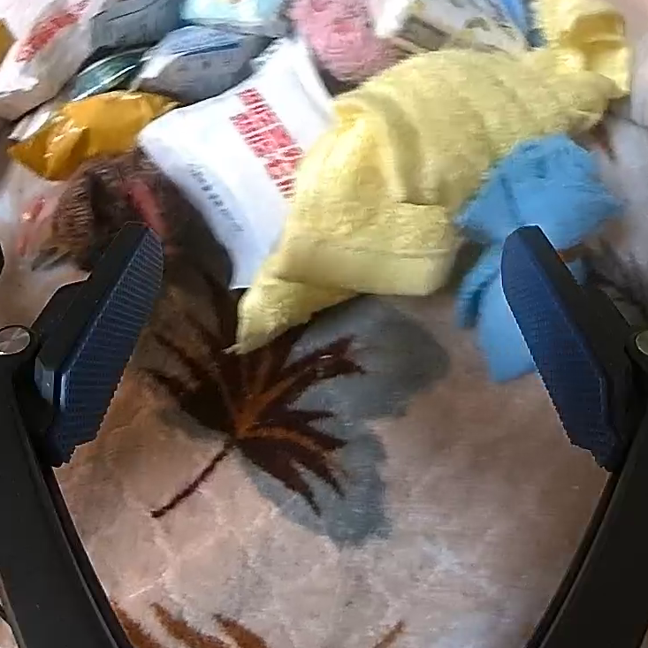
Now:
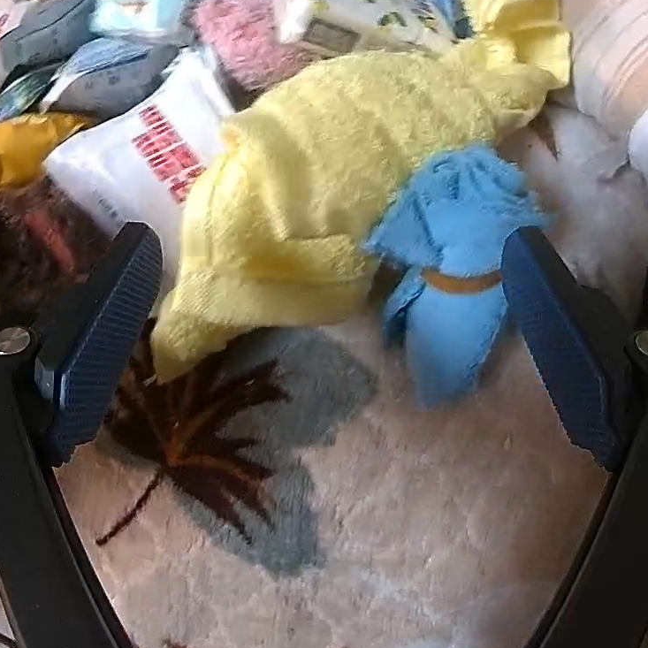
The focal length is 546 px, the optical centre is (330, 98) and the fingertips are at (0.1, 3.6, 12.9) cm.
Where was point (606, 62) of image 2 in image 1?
out of view
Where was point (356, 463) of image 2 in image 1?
[427, 436]
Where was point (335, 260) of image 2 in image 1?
[430, 232]
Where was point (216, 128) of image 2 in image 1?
[312, 112]
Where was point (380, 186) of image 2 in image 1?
[475, 165]
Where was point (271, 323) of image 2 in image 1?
[364, 292]
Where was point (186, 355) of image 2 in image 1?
[275, 324]
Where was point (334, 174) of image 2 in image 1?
[440, 149]
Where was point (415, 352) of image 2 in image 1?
[487, 330]
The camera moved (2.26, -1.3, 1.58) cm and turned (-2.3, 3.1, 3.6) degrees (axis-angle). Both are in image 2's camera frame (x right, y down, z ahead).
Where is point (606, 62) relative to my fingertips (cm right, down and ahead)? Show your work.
Match in image 1: out of view, so can't triangulate
Depth: about 20.1 cm
Right of the camera: about 11.2 cm
Down from the camera: about -1.5 cm
From the fingertips = (right, down, depth) - fingertips = (11.2, -1.5, 20.1) - (0.1, 3.6, 12.9) = (11.1, -5.1, 7.2) cm
Between the fingers? no
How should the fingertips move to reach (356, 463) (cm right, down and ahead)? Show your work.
Match in image 1: (427, 436)
Lens distortion: too large to triangulate
Depth: about 15.0 cm
Right of the camera: about 0.8 cm
Down from the camera: about 12.0 cm
From the fingertips = (right, down, depth) - fingertips = (0.8, 12.0, 15.0) - (0.1, 3.6, 12.9) = (0.7, 8.4, 2.1) cm
Between the fingers? no
